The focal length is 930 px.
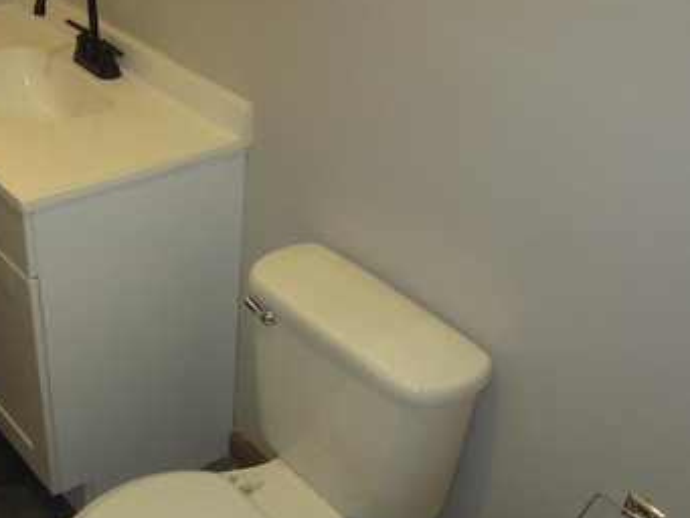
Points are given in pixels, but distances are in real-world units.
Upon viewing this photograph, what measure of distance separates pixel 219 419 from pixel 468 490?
67 cm

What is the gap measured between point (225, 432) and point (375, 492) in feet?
2.27

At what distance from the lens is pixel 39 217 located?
1.46 metres

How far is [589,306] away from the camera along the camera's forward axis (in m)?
1.30

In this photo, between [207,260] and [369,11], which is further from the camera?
[207,260]

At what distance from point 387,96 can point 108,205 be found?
50cm

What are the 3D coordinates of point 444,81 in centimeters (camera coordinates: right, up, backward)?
(14, 25, -136)

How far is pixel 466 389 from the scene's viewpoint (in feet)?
4.50

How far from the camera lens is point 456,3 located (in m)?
1.30

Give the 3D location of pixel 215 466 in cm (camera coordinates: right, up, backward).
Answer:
(-30, -48, -211)

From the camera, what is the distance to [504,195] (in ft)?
4.42

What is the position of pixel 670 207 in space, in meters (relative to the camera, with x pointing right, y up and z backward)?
(0.38, 0.06, -1.17)

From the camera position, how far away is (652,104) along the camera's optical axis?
3.75 feet

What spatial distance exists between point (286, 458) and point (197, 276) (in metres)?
0.40

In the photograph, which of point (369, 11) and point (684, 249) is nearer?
point (684, 249)

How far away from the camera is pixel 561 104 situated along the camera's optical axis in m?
1.23

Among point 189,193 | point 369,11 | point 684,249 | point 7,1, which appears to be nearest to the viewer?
point 684,249

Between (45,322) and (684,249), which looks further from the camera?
(45,322)

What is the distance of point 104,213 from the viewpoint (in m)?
1.56

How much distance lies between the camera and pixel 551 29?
47.6 inches

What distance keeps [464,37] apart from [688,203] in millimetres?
372

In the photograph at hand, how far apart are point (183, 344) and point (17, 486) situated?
1.76 feet

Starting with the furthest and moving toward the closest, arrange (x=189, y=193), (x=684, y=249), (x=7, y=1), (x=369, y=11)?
(x=7, y=1), (x=189, y=193), (x=369, y=11), (x=684, y=249)
